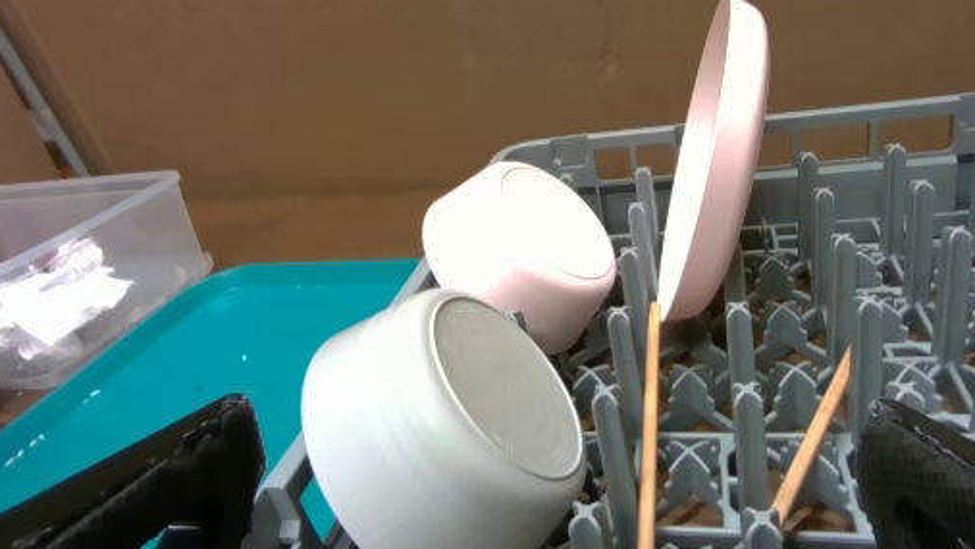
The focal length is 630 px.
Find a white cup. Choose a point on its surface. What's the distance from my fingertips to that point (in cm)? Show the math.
Where the fingertips would meet: pixel (555, 430), depth ≈ 9.5 cm
White cup: pixel (440, 424), depth ≈ 19.8 cm
Ahead = object depth - fingertip depth = 19.8 - 9.5 = 10.3 cm
Right of the fingertips ≈ -3.7 cm
Down from the fingertips ≈ 3.6 cm
Total distance = √(ahead² + right² + down²) = √(10.3² + (-3.7)² + 3.6²) = 11.5 cm
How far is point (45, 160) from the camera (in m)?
0.97
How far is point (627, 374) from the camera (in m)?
0.29
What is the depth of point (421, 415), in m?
0.20
